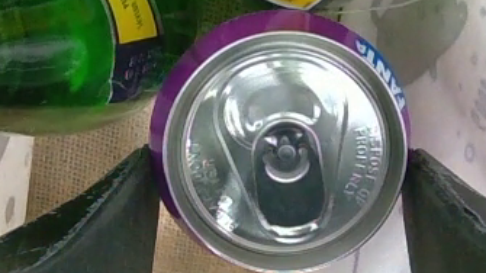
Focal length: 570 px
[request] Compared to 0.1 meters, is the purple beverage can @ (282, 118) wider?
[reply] Nope.
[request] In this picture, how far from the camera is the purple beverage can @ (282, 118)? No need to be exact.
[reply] 0.12 meters.
